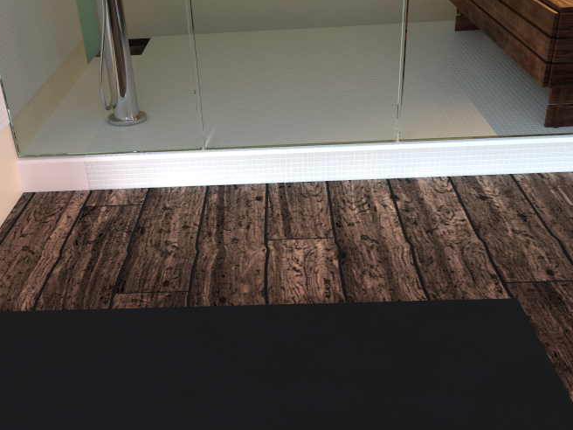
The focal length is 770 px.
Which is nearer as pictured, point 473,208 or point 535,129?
point 473,208

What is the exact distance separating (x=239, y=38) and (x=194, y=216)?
1.97 ft

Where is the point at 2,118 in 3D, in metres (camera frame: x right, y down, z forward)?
(-0.97, -0.33, 2.61)

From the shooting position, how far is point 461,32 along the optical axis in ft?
8.47

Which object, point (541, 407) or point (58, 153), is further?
point (58, 153)

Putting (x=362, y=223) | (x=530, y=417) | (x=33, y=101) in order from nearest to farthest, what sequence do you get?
(x=530, y=417) → (x=362, y=223) → (x=33, y=101)

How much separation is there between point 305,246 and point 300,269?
144mm

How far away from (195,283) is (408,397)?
5.60 ft

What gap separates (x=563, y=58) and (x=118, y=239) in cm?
155

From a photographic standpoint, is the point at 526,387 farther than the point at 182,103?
No

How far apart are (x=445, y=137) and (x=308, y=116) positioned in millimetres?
481

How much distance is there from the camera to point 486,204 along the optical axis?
8.45ft

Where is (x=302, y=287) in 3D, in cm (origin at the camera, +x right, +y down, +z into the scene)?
(4, 20, 213)

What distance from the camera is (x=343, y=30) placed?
2565 millimetres

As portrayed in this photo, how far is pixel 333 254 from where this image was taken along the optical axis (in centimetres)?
230

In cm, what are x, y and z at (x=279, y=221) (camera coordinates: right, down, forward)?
(-2, 2, 251)

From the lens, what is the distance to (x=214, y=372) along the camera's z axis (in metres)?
0.52

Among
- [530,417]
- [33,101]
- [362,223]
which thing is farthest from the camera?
[33,101]

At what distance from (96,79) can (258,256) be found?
868 millimetres

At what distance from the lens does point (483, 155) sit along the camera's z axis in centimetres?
276

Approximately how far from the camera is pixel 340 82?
8.68 ft

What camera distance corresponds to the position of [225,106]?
8.78 ft

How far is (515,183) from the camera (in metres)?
2.73
